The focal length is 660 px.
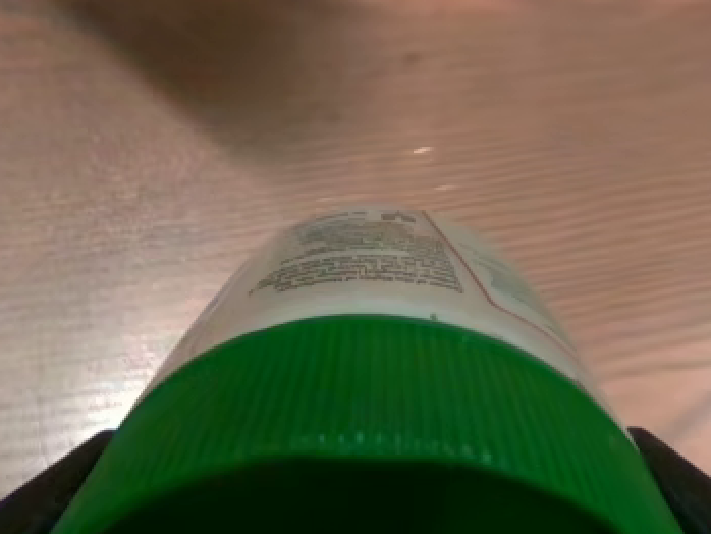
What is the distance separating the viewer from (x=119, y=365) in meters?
0.235

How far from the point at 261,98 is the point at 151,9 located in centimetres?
4.7

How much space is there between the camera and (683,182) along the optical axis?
0.308 metres

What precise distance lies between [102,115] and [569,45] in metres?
0.189

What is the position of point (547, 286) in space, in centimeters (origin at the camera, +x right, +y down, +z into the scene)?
(8.4, 0.8, 29.2)

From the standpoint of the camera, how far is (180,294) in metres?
0.238

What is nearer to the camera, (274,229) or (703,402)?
(274,229)

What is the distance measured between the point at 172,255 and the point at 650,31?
227 mm

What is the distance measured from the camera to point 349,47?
24.3 centimetres

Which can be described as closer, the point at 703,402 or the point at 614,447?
the point at 614,447

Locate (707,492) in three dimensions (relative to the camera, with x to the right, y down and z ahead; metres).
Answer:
(0.039, 0.025, 0.074)

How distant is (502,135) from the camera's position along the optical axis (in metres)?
0.272

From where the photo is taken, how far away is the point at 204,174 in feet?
0.766

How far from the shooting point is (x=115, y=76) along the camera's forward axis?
0.218 m

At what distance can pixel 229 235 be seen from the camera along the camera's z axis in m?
0.240

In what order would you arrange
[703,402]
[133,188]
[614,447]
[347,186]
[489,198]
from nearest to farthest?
[614,447], [133,188], [347,186], [489,198], [703,402]

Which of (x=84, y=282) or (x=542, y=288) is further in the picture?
(x=542, y=288)

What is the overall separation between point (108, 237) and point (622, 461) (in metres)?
0.199

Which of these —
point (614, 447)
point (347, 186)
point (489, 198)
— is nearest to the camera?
point (614, 447)

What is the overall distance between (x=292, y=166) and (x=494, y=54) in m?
0.095

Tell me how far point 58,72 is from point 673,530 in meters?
0.214

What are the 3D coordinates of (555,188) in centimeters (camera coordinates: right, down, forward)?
(8.6, -3.4, 28.4)

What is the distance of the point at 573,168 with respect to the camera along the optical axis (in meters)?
0.286
